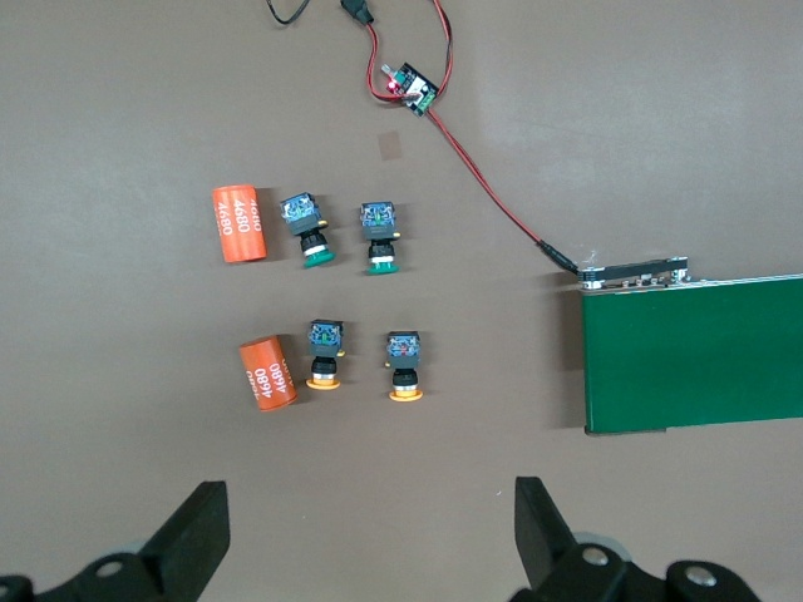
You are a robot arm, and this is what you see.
Along the camera axes (x right, y down, z forward), how far is the orange cylinder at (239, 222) from the camera in each direction? Give signed values in inches.
[-7.1, -3.6, 20.7]
